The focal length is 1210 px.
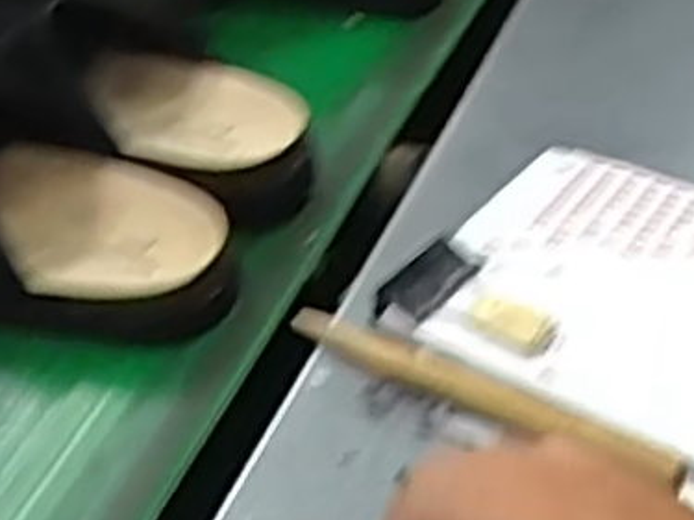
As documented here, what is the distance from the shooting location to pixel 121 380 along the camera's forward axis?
60.0cm

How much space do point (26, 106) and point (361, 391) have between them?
9.14 inches

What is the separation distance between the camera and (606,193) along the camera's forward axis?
22.85 inches

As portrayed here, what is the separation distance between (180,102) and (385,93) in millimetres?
152

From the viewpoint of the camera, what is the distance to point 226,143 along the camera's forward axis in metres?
0.630

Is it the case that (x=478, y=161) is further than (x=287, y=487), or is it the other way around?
(x=478, y=161)

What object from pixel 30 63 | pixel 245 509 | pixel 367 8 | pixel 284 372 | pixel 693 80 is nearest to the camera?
pixel 245 509

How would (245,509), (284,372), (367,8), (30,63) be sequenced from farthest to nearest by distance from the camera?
(367,8)
(30,63)
(284,372)
(245,509)

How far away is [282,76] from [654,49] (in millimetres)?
227

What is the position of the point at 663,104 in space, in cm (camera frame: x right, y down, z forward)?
(18.2, -8.9, 69.5)

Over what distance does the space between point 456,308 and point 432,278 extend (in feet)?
0.065

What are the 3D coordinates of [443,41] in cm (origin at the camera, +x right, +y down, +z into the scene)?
(6.2, -14.1, 78.0)

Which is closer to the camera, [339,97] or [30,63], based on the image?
[30,63]

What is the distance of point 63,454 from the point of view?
520mm

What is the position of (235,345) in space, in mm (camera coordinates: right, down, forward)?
(-55, 42, 596)

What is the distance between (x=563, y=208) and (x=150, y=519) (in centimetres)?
24.0

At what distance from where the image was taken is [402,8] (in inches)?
30.61

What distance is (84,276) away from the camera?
0.564 metres

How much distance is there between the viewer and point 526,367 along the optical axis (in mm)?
503

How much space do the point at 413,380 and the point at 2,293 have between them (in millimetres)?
199

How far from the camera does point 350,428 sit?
503mm

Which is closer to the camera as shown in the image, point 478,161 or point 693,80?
point 478,161

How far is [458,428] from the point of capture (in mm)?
487
